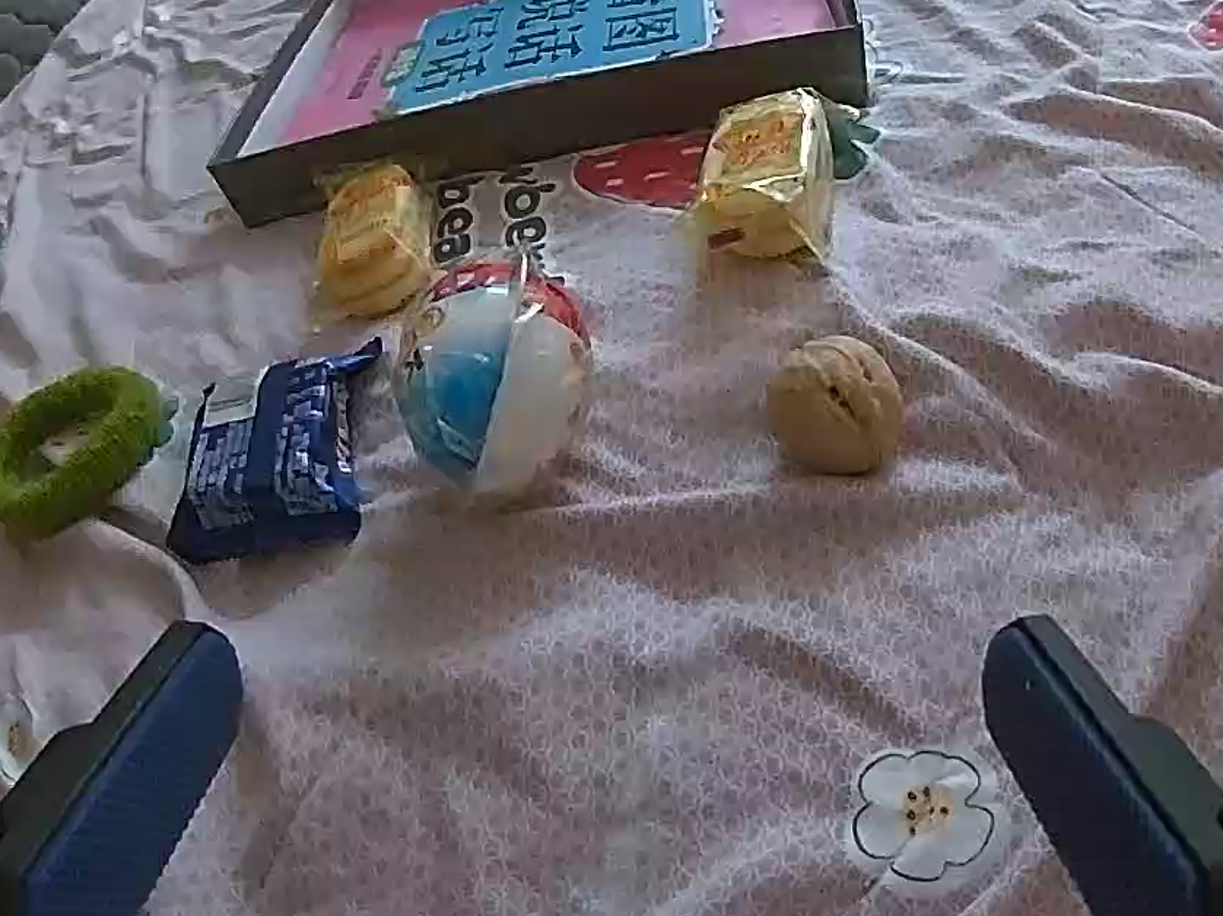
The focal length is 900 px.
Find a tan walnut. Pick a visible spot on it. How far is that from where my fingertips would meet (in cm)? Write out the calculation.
Where the fingertips would meet: pixel (625, 615), depth ~ 12.9 cm
Tan walnut: pixel (835, 403), depth ~ 20.7 cm
Ahead = object depth - fingertip depth = 20.7 - 12.9 = 7.8 cm
Right of the fingertips ~ 5.0 cm
Down from the fingertips ~ -2.8 cm
Distance = sqrt(ahead**2 + right**2 + down**2) = sqrt(7.8**2 + 5.0**2 + (-2.8)**2) = 9.7 cm
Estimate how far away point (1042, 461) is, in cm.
20.4
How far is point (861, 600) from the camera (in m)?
0.193
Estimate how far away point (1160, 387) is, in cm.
20.3
